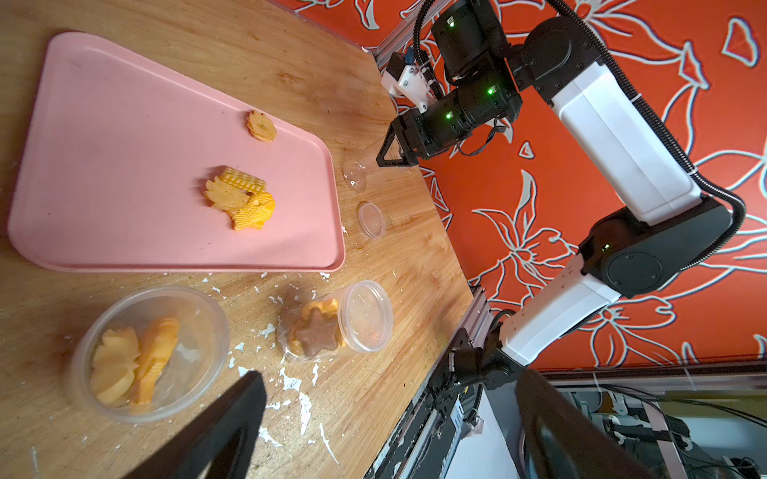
* **hand lateral shift for the pink tray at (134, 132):** Left: 25 centimetres.
* **L/R offset from the jaws to the tan cookie at (262, 128):** Left: 17 centimetres.
* **the pink tray approach depth from the gripper tips:** 22 centimetres.
